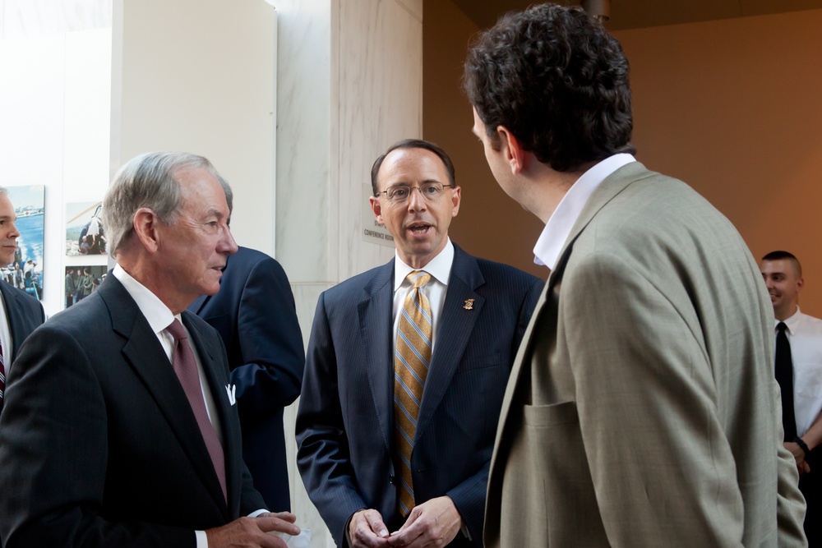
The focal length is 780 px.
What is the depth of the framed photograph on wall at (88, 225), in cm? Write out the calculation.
Edges: (85, 202), (85, 255)
True size ~ 35.3 cm
Size in the image = 255 - 202 = 53 px
Depth = focal length * true size / size in the image = 780 * 35.3 / 53 = 519.5 cm
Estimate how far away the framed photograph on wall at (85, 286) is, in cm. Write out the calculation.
Edges: (65, 271), (107, 271)
True size ~ 27.9 cm
Size in the image = 107 - 65 = 42 px
Depth = focal length * true size / size in the image = 780 * 27.9 / 42 = 518.1 cm
